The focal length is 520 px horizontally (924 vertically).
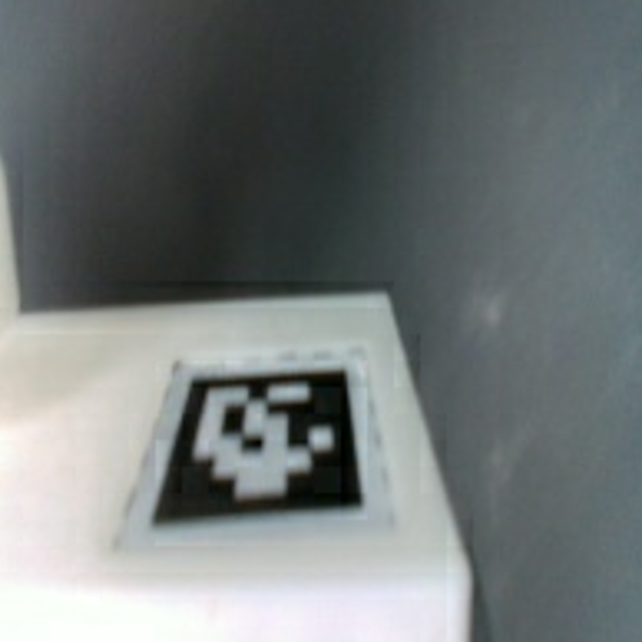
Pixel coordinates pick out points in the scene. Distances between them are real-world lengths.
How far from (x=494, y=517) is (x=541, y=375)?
27mm

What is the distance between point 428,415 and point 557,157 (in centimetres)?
5.1

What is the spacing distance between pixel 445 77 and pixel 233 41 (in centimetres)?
5.2

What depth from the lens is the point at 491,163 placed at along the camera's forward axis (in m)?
0.14

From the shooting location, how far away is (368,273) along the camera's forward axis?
13.7cm

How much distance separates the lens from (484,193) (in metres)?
0.14

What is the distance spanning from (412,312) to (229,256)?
0.161ft

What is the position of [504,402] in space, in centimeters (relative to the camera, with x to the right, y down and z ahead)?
(5.2, 1.3, 14.9)

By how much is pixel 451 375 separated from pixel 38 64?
11.3cm

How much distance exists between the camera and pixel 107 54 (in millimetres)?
121

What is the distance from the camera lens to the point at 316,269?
0.446ft

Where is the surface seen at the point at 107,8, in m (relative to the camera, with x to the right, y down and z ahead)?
(-0.049, -0.040, 0.119)

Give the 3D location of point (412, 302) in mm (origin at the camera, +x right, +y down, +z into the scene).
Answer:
(24, -3, 140)

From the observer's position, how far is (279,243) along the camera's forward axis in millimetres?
133

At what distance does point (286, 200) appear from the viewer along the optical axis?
0.13 m

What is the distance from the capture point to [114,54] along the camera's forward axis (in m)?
0.12

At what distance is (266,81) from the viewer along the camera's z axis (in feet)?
0.41
